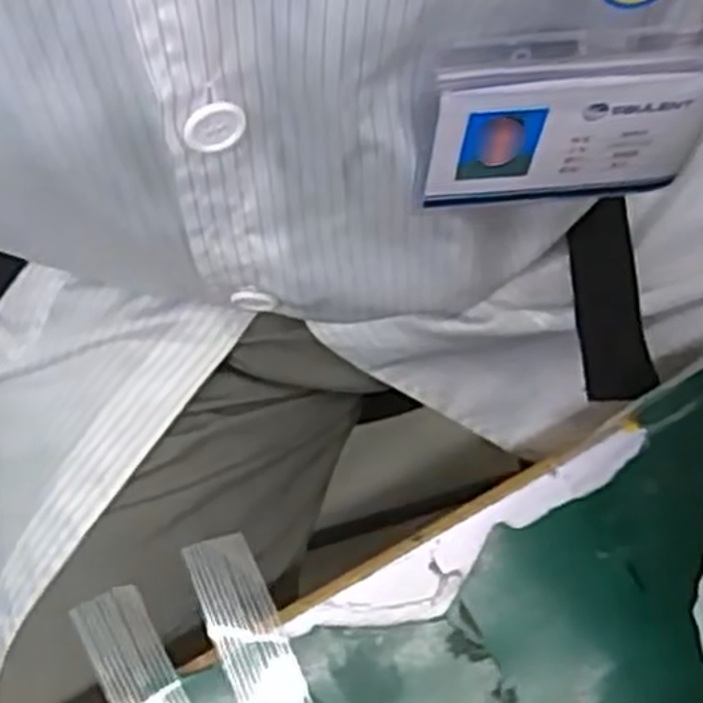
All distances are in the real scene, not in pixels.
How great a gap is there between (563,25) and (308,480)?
1.021 feet

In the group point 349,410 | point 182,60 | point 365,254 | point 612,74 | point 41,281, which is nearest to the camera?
point 182,60

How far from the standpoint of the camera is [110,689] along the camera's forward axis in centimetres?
27.5

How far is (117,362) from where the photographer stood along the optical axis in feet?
1.544

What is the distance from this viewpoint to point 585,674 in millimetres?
282

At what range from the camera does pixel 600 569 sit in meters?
0.289

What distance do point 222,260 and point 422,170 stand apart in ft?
0.287

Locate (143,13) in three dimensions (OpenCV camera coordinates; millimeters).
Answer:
(-55, -90, 255)

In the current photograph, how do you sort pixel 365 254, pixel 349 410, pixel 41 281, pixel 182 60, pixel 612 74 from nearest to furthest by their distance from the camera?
pixel 182 60 → pixel 612 74 → pixel 365 254 → pixel 41 281 → pixel 349 410

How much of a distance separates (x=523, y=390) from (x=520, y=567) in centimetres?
23.6

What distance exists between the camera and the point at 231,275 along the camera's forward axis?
1.245 feet

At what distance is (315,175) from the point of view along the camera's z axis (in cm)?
34.0

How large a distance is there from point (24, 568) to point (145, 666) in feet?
0.700

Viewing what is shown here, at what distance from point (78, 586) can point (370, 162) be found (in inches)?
10.06

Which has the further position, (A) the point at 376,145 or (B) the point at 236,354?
(B) the point at 236,354

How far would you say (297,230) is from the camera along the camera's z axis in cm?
36.8

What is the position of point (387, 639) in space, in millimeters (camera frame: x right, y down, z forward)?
(10, 85, 283)

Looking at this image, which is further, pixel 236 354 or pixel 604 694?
pixel 236 354

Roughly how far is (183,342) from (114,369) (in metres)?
0.037

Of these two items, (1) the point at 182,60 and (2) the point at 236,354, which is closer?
(1) the point at 182,60

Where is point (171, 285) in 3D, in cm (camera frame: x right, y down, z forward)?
(-7.9, -2.9, 42.1)

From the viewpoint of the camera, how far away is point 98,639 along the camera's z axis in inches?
10.96

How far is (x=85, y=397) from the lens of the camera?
47.1 centimetres
